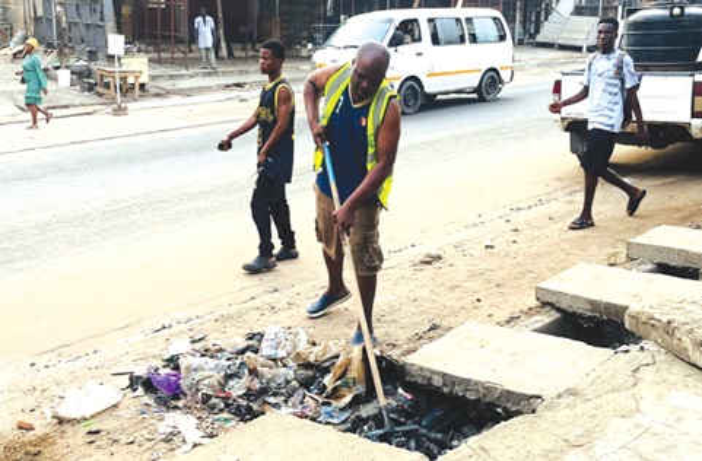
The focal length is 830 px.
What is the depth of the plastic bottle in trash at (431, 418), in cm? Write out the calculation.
Edge pixels: (444, 404), (423, 427)
Physical size ≈ 15.9 cm
Size in pixels = √((444 − 423)² + (427 − 404)²) = 31 px
Depth = focal length × physical size ÷ size in pixels = 830 × 15.9 ÷ 31 = 425.7 cm
